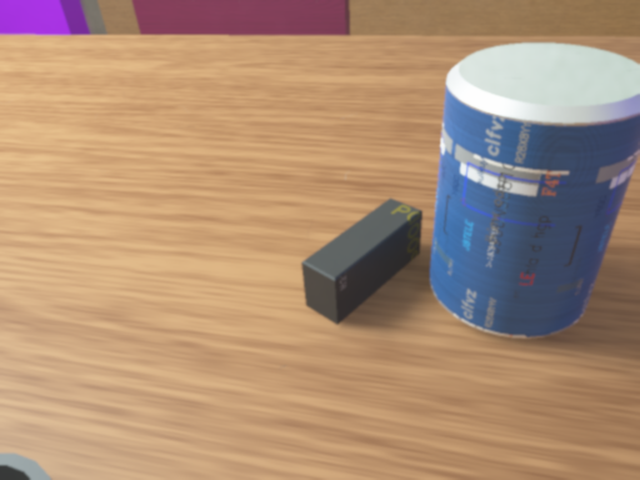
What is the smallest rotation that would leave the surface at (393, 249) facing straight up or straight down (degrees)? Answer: About 90 deg
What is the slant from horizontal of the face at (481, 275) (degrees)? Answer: About 90 deg
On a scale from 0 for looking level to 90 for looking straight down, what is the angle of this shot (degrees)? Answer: About 37 deg
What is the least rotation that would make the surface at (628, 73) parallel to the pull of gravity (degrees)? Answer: About 90 deg
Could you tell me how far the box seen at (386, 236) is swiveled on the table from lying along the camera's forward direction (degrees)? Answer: About 45 deg
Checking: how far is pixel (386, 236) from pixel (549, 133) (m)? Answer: About 0.097 m
